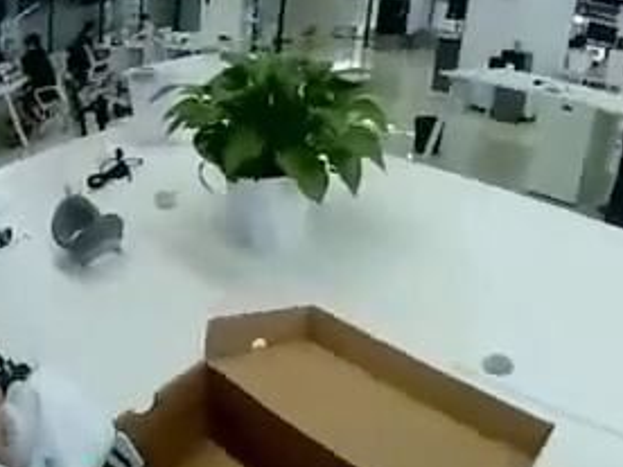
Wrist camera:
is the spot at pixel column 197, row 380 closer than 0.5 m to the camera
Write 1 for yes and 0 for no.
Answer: 1
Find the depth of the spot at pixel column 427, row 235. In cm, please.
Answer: 84.1
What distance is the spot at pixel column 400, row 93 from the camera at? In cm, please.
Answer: 512.9
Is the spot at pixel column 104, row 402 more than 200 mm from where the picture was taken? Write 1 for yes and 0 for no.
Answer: 1
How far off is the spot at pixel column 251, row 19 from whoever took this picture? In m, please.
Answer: 6.394
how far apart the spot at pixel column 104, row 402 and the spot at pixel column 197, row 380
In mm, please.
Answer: 174
